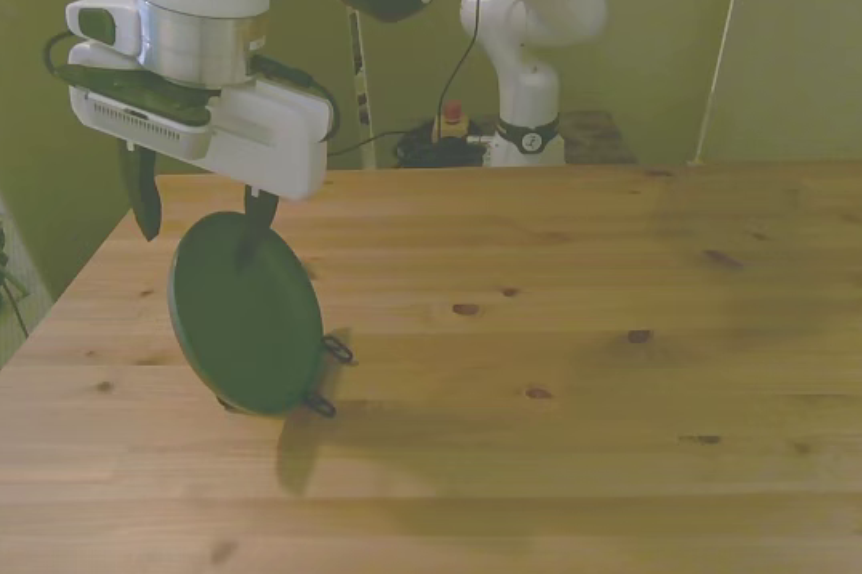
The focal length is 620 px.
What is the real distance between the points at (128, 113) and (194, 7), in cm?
12.5
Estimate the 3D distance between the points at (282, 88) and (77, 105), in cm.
16.9
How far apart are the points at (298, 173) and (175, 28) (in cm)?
12.3
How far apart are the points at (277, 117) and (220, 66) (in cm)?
4.9
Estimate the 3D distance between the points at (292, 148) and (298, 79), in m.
0.048
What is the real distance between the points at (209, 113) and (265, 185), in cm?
6.4
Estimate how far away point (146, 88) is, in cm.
45.0
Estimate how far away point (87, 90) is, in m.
0.462
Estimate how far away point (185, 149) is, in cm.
46.4
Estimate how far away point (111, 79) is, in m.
0.455
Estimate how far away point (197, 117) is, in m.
0.447
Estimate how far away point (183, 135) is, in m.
0.458
